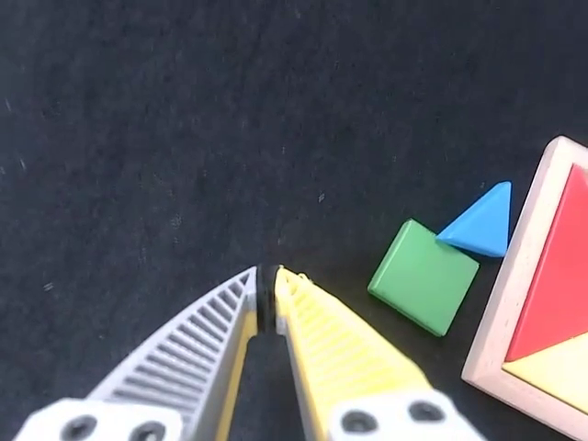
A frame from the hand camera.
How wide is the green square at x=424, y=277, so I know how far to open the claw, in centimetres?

3.5 centimetres

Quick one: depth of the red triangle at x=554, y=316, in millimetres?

174 millimetres

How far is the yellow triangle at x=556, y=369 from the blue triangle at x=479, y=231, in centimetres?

6.4 centimetres

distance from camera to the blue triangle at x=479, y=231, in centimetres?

18.0 centimetres

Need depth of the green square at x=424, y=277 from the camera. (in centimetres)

16.9 centimetres

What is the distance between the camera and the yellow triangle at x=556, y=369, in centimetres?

17.2 centimetres

